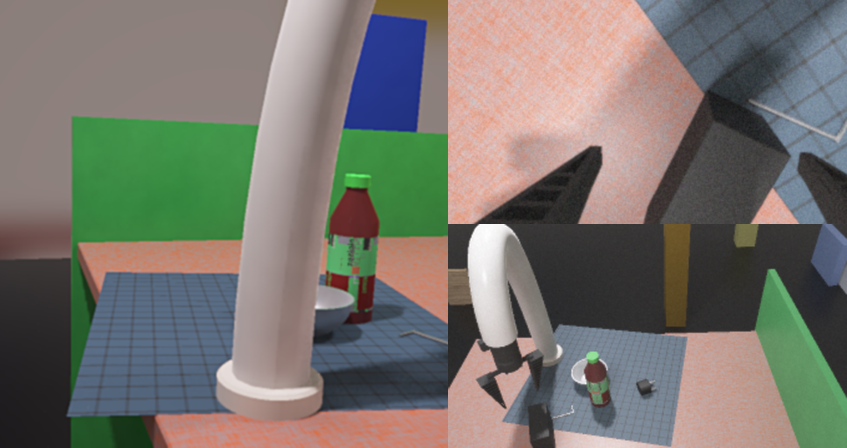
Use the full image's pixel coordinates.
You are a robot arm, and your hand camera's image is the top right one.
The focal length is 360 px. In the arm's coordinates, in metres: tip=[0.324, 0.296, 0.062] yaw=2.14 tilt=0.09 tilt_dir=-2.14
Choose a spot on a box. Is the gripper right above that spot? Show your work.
Box: at (707, 199)
Where the gripper would land: (697, 96)
Error right in the picture: about 0.007 m
Error up in the picture: about -0.040 m
Picture right, in the arm's axes = (cos(yaw), sin(yaw)) = (cos(2.14), sin(2.14)) = (-0.539, 0.842)
Picture up, in the arm's axes = (-sin(yaw), cos(yaw)) = (-0.842, -0.539)
Move = error right * picture right + error up * picture up = 0.007 * (-0.539, 0.842) + (-0.040) * (-0.842, -0.539) = (0.030, 0.027) m
Target = tip + move = (0.324, 0.296) + (0.030, 0.027) = (0.354, 0.323) m
Distance to move = sqrt(0.030^2 + 0.027^2) = 0.040 m
Lined up (within 0.02 m)? 0.040 >= 0.02, so no
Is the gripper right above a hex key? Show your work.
Hex key: at (804, 123)
Where the gripper would land: (697, 96)
Error right in the picture: about 0.080 m
Error up in the picture: about -0.017 m
Picture right, in the arm's axes = (cos(yaw), sin(yaw)) = (cos(2.14), sin(2.14)) = (-0.539, 0.842)
Picture up, in the arm's axes = (-sin(yaw), cos(yaw)) = (-0.842, -0.539)
Move = error right * picture right + error up * picture up = 0.080 * (-0.539, 0.842) + (-0.017) * (-0.842, -0.539) = (-0.029, 0.077) m
Target = tip + move = (0.324, 0.296) + (-0.029, 0.077) = (0.295, 0.373) m
Distance to move = sqrt((-0.029)^2 + 0.077^2) = 0.082 m
Lined up (within 0.02 m)? 0.082 >= 0.02, so no
